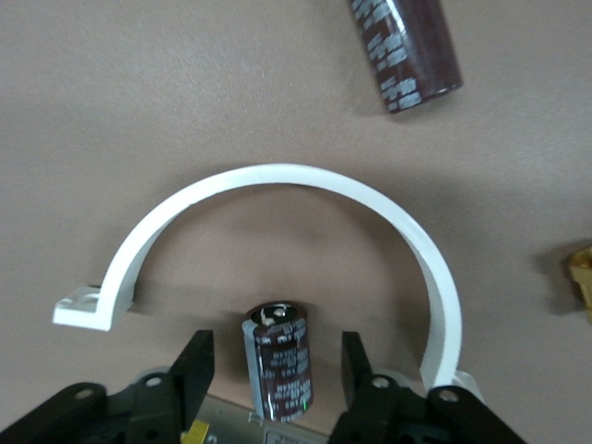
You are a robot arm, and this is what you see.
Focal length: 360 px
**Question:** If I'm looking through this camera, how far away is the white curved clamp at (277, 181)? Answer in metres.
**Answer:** About 0.143 meters.

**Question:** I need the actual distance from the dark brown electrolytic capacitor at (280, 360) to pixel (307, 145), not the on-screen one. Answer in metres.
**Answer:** About 0.095 meters.

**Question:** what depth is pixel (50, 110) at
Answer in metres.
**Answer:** About 0.158 meters.

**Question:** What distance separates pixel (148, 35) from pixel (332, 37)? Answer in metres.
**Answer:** About 0.078 meters.

